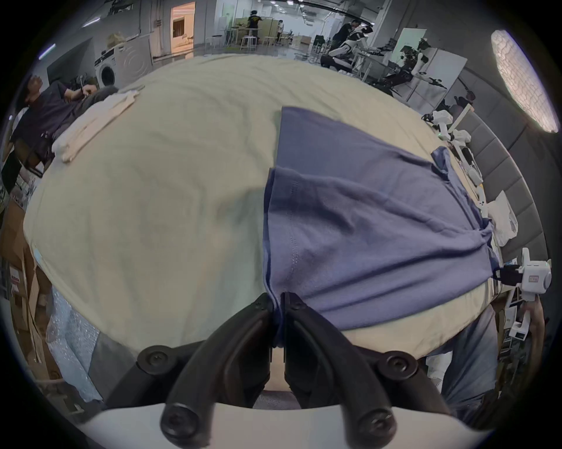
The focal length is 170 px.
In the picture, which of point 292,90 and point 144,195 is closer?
point 144,195

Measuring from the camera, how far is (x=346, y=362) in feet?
0.147

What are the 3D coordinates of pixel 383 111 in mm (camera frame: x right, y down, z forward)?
(345, -385, 406)

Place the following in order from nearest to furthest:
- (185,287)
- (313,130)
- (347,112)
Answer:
(185,287)
(313,130)
(347,112)

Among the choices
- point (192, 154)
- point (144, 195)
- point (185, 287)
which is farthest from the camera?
point (192, 154)

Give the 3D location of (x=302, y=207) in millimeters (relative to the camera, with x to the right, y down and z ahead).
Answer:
(22, -18, 169)

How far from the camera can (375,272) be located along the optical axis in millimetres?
162

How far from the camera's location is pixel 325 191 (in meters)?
0.178

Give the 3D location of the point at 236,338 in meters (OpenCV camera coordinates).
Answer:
(-0.020, 0.050, 0.060)

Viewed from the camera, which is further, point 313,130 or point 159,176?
point 313,130

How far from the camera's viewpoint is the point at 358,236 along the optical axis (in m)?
0.173

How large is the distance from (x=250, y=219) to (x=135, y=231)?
0.123m

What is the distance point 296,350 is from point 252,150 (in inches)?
8.18

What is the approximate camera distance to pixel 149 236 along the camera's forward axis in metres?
0.128

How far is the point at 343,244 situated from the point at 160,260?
0.181 m

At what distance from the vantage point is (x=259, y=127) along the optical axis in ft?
0.720

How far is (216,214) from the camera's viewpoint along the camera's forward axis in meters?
0.151

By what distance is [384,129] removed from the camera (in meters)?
0.321

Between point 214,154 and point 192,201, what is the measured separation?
2.80 inches

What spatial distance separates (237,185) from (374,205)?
6.69 inches

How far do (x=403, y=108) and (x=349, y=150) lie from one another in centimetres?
82.2

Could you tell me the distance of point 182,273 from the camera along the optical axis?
0.125m

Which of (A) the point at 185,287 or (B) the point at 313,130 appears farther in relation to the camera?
(B) the point at 313,130
